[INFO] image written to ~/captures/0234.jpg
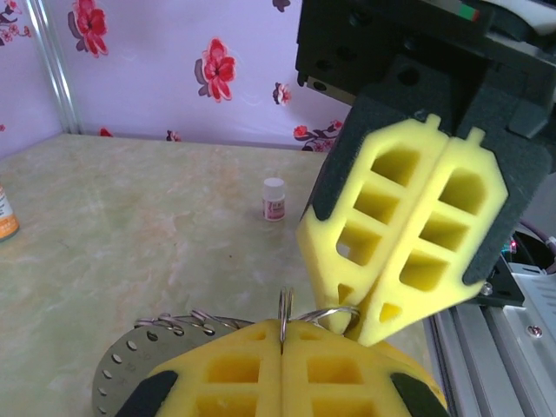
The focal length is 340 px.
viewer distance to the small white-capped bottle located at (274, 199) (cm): 44
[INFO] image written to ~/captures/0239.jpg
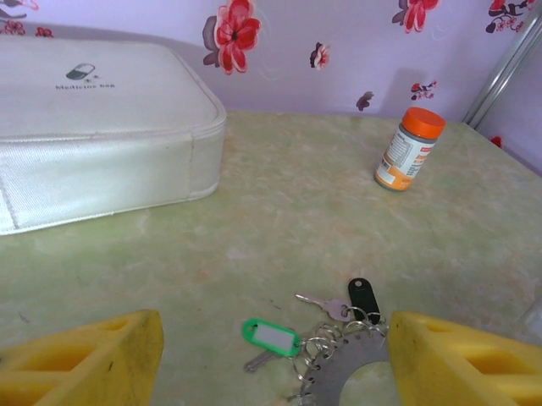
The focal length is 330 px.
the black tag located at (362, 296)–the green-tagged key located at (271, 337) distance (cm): 10
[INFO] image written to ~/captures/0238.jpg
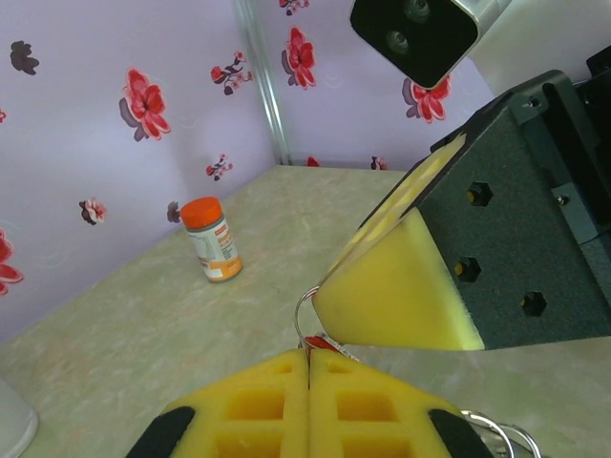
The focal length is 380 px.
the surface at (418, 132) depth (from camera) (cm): 71
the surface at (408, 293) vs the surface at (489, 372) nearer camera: surface at (408, 293)
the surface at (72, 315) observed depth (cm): 53
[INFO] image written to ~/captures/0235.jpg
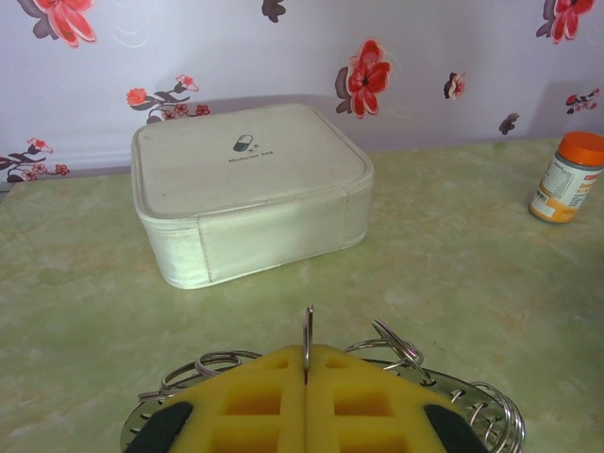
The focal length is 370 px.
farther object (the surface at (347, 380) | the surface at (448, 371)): surface at (448, 371)
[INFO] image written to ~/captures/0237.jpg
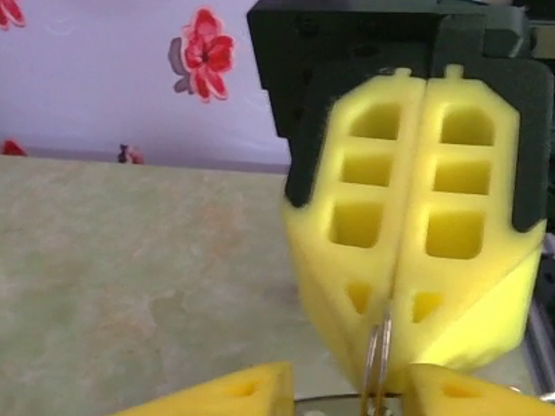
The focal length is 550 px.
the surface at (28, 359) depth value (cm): 41
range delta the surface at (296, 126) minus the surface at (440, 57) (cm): 5
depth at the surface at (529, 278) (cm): 10
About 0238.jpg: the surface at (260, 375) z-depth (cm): 8
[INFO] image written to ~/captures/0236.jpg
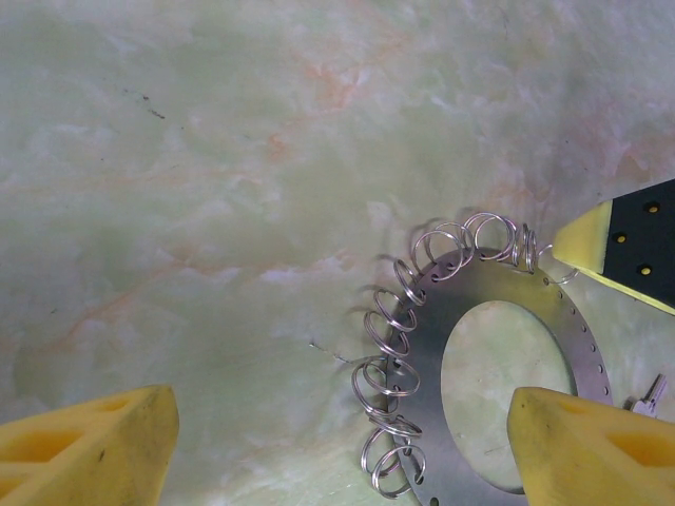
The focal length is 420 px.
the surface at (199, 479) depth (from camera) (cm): 13
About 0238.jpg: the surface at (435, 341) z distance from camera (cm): 9
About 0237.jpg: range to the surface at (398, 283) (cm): 10
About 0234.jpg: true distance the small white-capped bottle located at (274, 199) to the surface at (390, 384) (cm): 38
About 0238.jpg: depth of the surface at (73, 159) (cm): 57
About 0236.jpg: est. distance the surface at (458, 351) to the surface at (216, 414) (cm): 11
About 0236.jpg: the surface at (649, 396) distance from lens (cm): 24
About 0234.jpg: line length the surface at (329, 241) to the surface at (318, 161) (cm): 54
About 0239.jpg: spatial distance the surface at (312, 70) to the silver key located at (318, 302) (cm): 44
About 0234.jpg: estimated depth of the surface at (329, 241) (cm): 9
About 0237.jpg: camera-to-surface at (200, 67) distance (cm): 72
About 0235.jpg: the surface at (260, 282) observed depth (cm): 40
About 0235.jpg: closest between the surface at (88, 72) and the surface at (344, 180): surface at (344, 180)
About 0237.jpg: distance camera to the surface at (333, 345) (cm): 10
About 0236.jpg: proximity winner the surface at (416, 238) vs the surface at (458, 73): surface at (416, 238)
